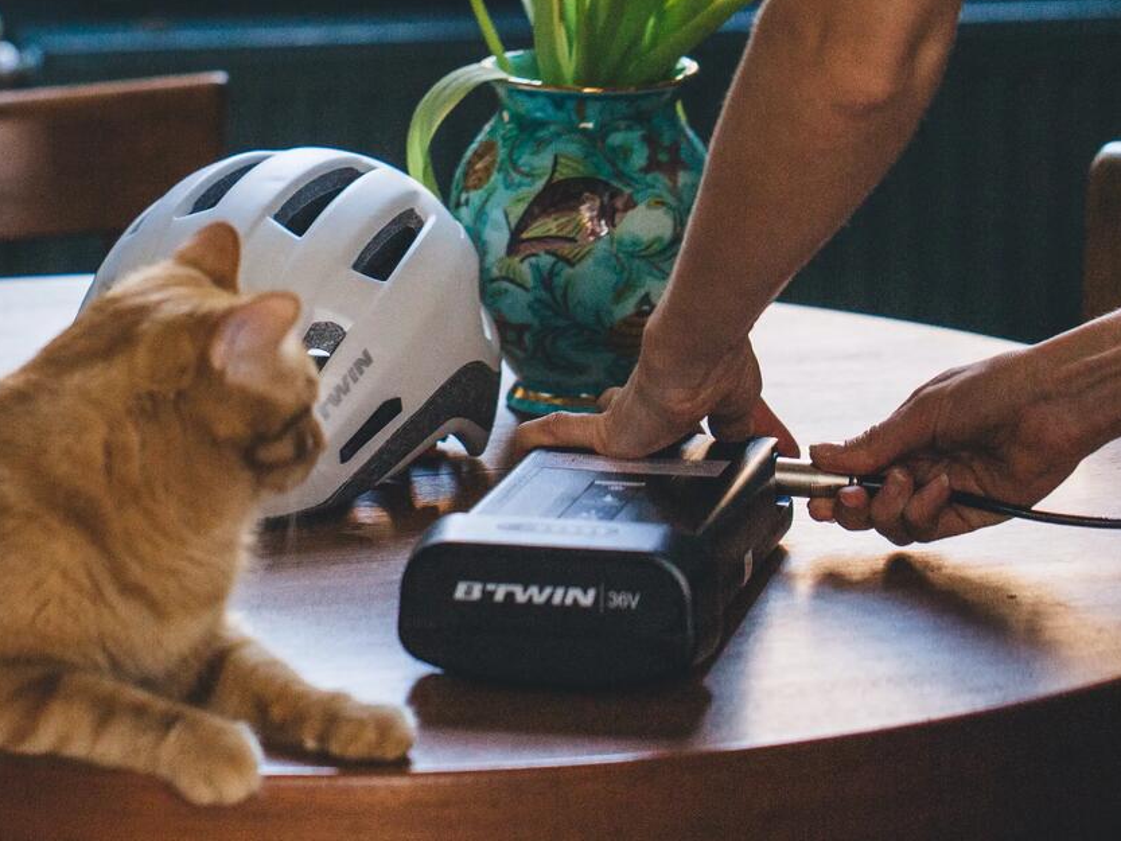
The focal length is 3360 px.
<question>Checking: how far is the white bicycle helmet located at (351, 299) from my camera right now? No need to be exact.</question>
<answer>About 183 centimeters</answer>
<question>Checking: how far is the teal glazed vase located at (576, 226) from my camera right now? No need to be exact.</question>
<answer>About 195 centimeters</answer>
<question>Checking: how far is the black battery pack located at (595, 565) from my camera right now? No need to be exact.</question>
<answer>About 149 centimeters</answer>
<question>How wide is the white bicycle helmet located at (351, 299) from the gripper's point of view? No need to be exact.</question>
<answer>About 21 centimeters</answer>
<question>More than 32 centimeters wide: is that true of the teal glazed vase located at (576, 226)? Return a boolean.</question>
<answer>False</answer>
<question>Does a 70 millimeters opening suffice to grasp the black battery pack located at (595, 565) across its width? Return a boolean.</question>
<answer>False</answer>
